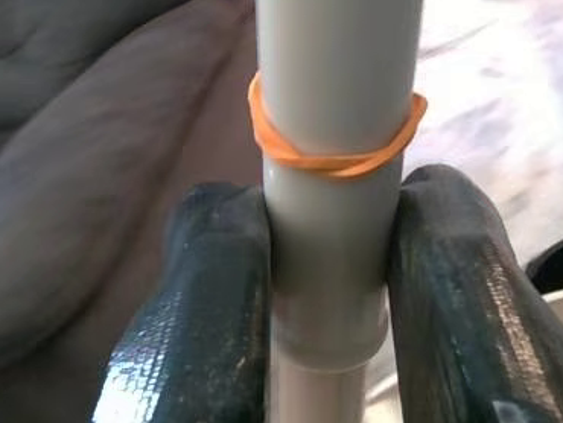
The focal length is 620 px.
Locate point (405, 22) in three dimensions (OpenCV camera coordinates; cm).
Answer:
(1.5, -2.2, 7.1)

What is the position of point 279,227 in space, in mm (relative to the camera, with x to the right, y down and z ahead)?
(0, 2, 89)

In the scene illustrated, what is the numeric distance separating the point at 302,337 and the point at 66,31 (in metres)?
0.955

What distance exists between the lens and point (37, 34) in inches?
37.94

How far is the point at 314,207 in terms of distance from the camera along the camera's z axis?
84 mm

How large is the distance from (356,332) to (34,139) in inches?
31.61

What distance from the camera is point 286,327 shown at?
10.3cm

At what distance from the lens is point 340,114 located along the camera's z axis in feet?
0.245

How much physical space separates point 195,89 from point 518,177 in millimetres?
692

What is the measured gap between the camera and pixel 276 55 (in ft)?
0.240

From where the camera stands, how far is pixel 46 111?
850mm

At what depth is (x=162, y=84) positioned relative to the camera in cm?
84.2

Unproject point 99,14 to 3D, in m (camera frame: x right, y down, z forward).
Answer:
(-0.277, -0.300, 0.926)

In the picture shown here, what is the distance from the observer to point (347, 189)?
8.2 cm

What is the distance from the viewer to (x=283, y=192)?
0.277 ft

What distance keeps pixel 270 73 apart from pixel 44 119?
84.1cm

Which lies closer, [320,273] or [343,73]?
[343,73]

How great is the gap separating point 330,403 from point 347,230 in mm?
44
